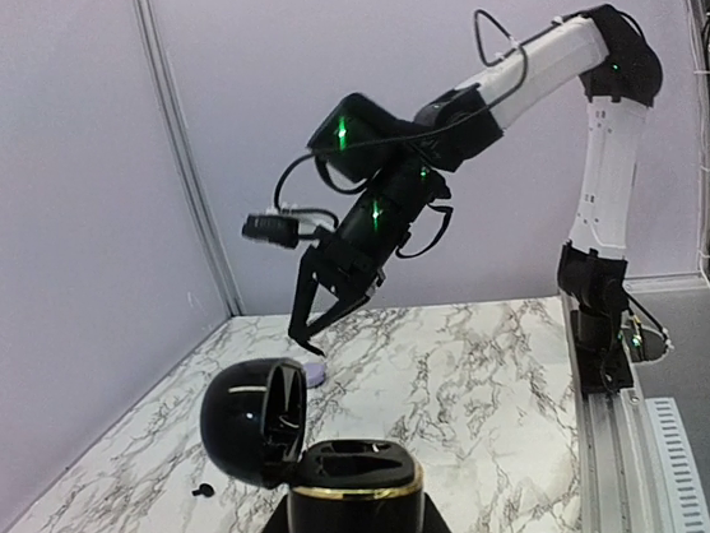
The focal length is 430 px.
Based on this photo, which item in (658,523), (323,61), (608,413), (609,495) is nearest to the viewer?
(658,523)

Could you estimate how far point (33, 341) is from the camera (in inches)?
21.50

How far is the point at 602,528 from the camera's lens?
0.289m

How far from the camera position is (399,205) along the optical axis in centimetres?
38.4

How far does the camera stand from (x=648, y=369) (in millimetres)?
458

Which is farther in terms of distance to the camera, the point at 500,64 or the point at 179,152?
the point at 179,152

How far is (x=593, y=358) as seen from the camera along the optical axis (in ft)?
1.635

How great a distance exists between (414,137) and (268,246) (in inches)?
24.15

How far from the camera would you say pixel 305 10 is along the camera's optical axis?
696mm

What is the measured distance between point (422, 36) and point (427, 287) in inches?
18.19

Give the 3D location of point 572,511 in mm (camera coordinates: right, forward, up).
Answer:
(201, 315, -222)

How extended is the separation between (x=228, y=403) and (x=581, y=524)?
0.376m

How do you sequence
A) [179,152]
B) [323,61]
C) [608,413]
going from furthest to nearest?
[179,152], [323,61], [608,413]

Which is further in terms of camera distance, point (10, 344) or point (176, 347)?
point (176, 347)

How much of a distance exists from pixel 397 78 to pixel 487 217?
0.951ft

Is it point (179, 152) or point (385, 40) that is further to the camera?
point (179, 152)

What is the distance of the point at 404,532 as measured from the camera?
7.0 cm

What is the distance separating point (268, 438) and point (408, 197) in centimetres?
32.8

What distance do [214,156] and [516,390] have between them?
751 mm

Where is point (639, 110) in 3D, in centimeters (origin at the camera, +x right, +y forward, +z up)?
(32.5, 40.0, 18.3)

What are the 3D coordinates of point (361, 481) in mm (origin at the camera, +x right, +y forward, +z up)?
(1, 74, -40)

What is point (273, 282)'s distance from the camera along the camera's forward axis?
961mm

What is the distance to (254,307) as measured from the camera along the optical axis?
3.296 feet
